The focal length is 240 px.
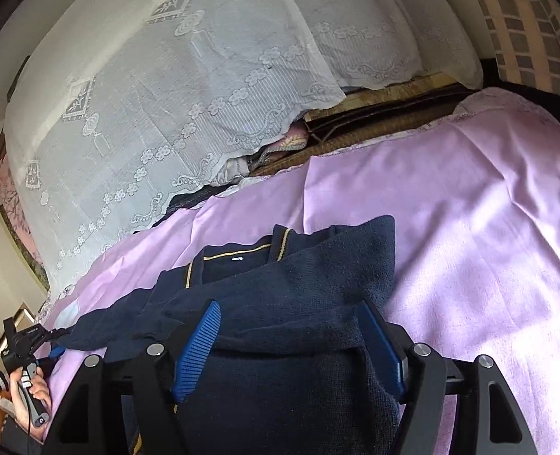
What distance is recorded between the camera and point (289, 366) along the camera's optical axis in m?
0.133

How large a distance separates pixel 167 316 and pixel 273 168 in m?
0.409

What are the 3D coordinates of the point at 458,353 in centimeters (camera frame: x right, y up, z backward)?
(10.2, -7.1, -9.4)

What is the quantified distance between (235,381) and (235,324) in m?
0.055

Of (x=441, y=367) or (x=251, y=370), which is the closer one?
(x=441, y=367)

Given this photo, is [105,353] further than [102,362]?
Yes

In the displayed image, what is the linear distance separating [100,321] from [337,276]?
40.4 cm

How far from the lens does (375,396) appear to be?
93 mm

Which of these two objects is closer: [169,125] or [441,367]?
[441,367]

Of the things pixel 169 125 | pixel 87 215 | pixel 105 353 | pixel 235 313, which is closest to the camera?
pixel 235 313

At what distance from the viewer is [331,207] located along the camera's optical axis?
0.954 ft

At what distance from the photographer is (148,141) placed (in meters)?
0.582

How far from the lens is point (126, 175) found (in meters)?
0.626

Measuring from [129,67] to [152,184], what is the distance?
0.381 m

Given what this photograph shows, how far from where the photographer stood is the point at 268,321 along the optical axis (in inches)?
6.87

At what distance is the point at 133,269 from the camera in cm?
45.6

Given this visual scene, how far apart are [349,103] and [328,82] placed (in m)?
0.083

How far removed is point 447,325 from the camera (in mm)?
114

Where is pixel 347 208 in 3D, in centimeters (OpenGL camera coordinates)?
(8.0, 2.3, -27.5)

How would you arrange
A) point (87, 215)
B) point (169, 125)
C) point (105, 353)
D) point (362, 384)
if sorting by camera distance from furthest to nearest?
1. point (87, 215)
2. point (169, 125)
3. point (105, 353)
4. point (362, 384)

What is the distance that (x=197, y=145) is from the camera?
1.891 feet

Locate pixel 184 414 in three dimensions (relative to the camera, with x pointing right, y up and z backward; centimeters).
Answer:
(-7.3, -13.5, -12.5)

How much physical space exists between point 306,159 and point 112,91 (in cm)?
62.9
